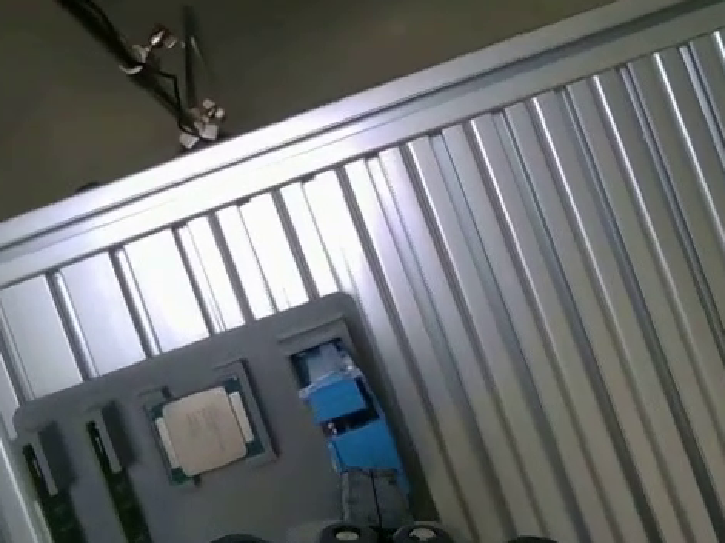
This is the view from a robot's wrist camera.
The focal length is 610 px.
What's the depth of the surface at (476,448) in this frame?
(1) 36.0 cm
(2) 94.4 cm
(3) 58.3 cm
1
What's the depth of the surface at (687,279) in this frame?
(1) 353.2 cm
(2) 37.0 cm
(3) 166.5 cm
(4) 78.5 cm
2
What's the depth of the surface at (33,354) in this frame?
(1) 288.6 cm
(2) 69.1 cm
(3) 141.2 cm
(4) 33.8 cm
4
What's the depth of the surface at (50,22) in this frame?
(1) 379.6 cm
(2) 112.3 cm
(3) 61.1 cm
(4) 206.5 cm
2
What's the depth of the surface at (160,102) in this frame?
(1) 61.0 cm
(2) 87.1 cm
1
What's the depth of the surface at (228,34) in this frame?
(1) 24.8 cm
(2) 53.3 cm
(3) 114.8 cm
3
